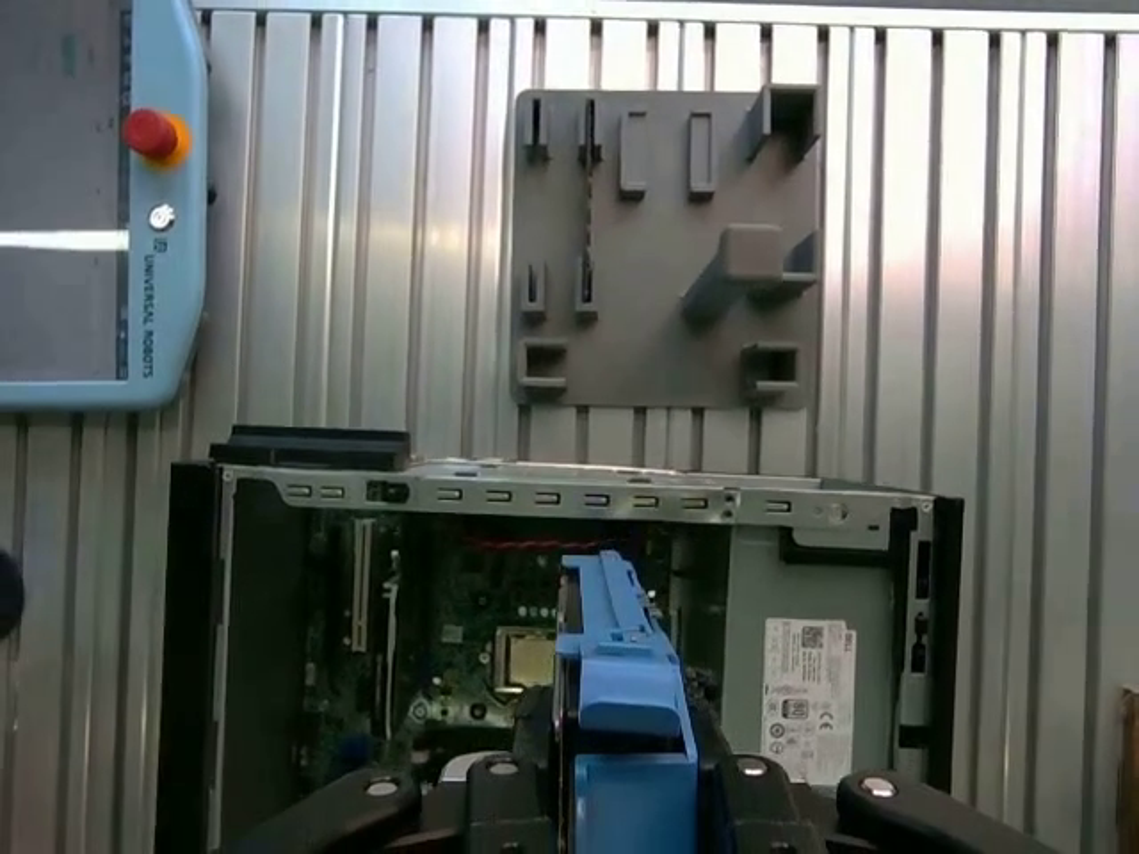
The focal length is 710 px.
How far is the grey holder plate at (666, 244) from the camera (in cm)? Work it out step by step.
Physical size ≈ 21.2 cm
Edge pixels: (665, 93), (665, 404)
Size in pixels = 404 − 93 = 311 px
Depth = focal length × physical size / size in pixels = 710 × 21.2 / 311 = 48.4 cm
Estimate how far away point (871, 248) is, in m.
0.486
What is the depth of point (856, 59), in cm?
48.8
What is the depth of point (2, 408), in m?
0.463
